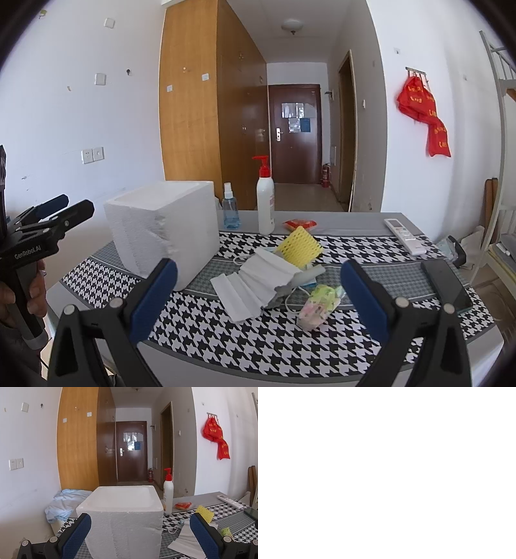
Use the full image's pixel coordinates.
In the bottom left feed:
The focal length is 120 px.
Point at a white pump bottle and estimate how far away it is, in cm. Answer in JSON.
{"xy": [168, 492], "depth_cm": 48.2}
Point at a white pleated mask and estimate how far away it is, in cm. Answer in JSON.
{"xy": [185, 540], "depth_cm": 31.8}
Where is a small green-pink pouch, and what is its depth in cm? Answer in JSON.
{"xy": [225, 531], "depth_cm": 28.5}
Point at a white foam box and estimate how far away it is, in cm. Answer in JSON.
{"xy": [124, 520], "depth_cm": 21.9}
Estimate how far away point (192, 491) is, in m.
1.59
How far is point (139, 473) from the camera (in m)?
4.08
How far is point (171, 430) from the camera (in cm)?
232.4
